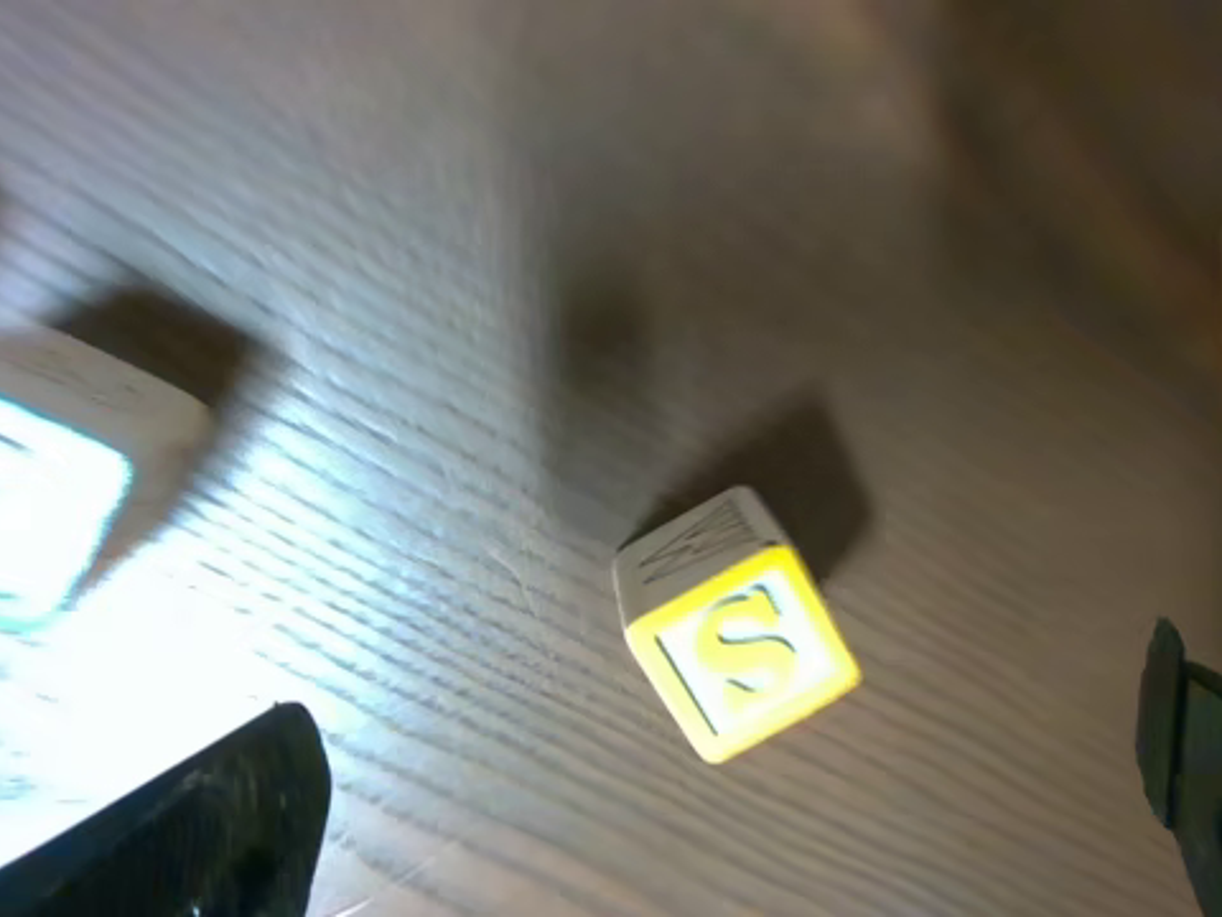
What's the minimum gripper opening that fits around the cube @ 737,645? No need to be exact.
1 in
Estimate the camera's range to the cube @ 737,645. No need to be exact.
5 in
